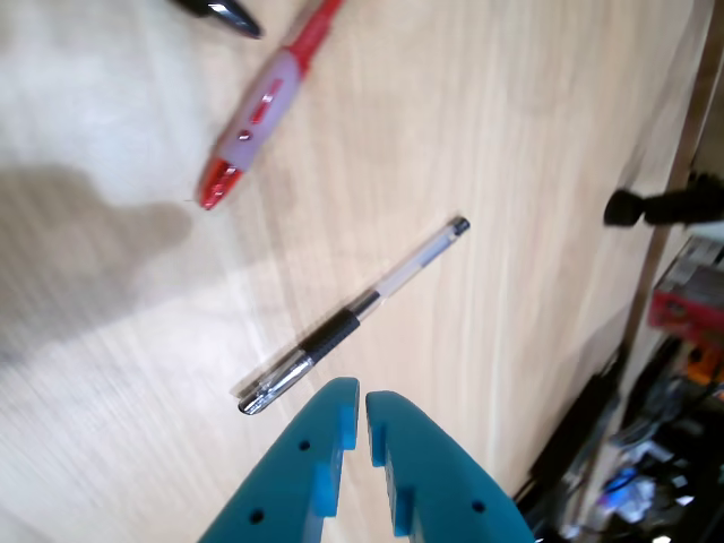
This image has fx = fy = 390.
Question: Would the surface at (344, 337) be farther from the viewpoint than the red pen located at (264, 104)? (yes/no)
Answer: Yes

Question: What's the straight distance from the surface at (266, 137) over to the red pen located at (264, 104)? (Unit: millimeters) Leave out the unit.
Answer: 10

Question: What's the camera's distance to the surface at (438, 410)? (Unit: millimeters) Leave out the unit.
Answer: 306

Question: How far does the surface at (221, 163) sit from the surface at (215, 173)? (Unit: millimeters) Leave out the unit.
Answer: 4

Question: Determine the distance from the surface at (438, 410) to the surface at (389, 281). (Unit: millimeters) Leave out the unit.
Answer: 144

